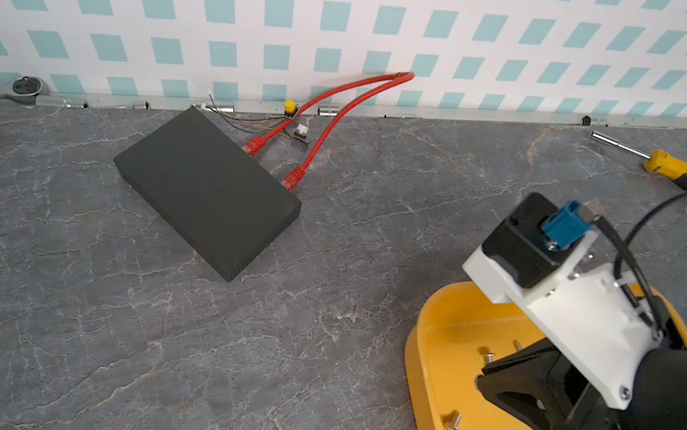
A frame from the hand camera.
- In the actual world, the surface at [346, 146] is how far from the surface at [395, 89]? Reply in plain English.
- Approximately 4.6 inches.
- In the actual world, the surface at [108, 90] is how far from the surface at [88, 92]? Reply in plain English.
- Approximately 0.9 inches.
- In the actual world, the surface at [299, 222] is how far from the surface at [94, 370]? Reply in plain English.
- Approximately 8.6 inches.
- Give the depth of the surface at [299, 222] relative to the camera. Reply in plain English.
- The camera is 15.5 inches from the surface at [299, 222].
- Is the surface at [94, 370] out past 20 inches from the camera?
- no
